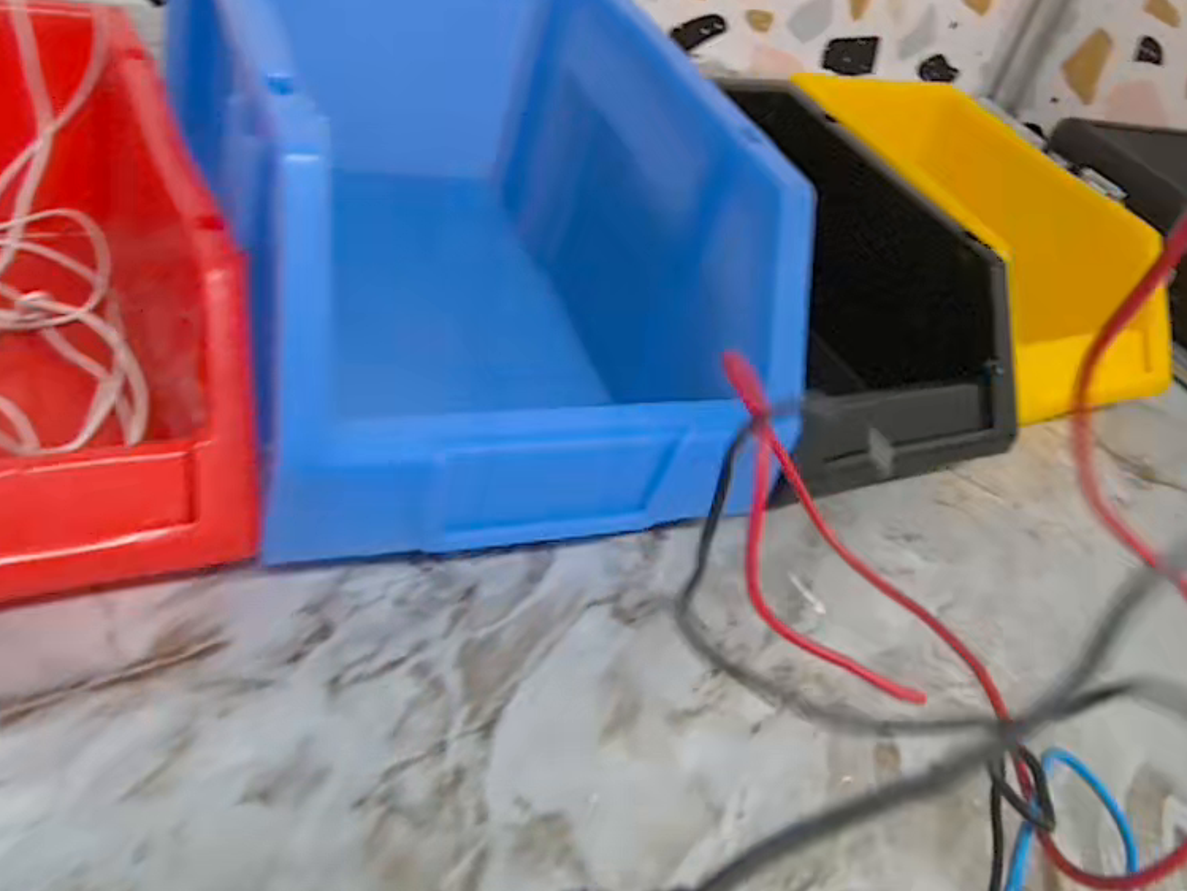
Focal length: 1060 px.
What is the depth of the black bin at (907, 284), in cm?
42.9
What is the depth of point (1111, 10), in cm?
83.0
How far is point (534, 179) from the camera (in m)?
0.45
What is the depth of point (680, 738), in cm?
28.8
